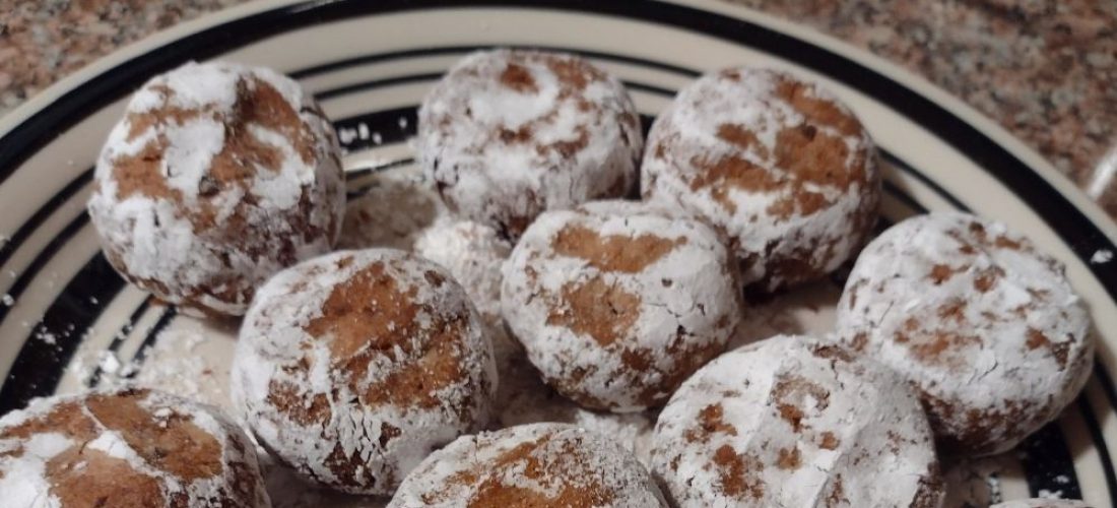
The camera is separated from the round cookie ball near x=360, y=368 by 9in.
